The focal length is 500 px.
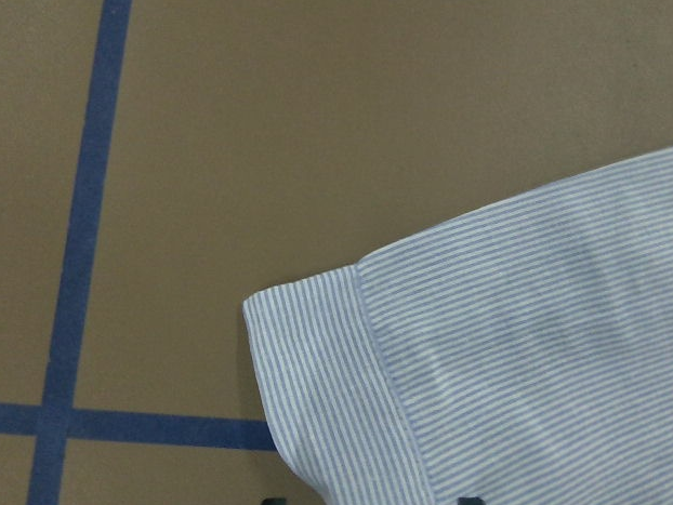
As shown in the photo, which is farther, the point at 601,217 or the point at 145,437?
the point at 601,217

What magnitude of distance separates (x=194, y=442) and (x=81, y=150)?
10.9 cm

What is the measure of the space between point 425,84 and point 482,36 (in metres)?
0.03

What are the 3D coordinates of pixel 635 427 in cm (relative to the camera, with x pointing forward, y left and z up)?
(18.5, -11.0, -6.5)

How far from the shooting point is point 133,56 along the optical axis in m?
0.18

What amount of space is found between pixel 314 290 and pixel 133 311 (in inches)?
2.46

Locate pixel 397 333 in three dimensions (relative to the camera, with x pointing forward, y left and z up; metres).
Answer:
(0.177, -0.021, -0.029)

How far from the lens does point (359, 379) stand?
6.79 inches

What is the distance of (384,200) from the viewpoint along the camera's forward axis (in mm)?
187

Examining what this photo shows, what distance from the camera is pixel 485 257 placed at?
0.19m

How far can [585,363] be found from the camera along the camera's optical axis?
0.19m

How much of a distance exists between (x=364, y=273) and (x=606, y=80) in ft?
0.42

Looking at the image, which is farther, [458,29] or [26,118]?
[458,29]

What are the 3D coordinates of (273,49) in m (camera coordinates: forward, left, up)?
(0.188, 0.024, 0.076)

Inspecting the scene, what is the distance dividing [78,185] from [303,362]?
100 millimetres

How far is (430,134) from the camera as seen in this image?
19.2cm

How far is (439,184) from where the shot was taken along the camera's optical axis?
19.0cm

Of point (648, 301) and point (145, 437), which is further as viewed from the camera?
point (648, 301)

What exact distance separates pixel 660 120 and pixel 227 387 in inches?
7.85

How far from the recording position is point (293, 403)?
168mm

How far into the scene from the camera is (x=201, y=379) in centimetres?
17.4
